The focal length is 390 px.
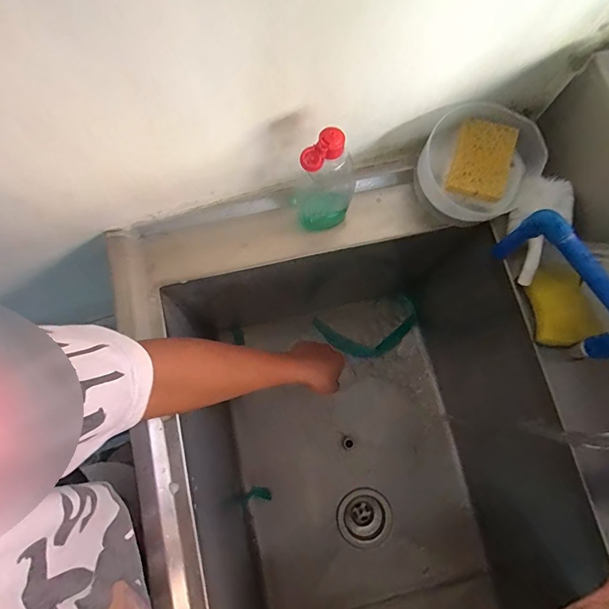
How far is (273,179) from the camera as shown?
0.507 meters

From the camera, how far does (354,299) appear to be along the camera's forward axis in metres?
0.874

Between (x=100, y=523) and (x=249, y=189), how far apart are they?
0.399 metres

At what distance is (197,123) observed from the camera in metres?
0.407

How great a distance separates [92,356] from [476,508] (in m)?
0.819

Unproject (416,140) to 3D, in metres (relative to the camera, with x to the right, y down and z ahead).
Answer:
(0.153, -0.225, 0.530)

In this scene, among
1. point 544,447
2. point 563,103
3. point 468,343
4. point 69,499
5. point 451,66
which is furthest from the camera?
point 468,343

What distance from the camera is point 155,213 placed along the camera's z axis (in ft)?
1.644

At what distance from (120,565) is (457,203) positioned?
546mm

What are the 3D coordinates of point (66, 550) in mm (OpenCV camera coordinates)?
(-175, 181, 285)

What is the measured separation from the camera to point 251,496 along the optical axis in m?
0.802

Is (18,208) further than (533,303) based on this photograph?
No

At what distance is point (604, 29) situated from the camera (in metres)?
0.431

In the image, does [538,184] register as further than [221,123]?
Yes

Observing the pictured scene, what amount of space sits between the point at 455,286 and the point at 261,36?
660 mm

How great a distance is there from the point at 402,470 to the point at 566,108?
2.292 feet

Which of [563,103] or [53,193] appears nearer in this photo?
[53,193]

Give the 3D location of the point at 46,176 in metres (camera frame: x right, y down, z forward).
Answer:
(-0.266, -0.132, 0.400)

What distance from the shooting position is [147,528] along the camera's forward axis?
453mm

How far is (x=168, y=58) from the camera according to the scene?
33.1 centimetres

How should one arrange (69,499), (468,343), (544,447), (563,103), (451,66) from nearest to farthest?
(69,499), (451,66), (563,103), (544,447), (468,343)

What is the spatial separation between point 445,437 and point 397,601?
32.3 centimetres

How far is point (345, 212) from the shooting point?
512mm
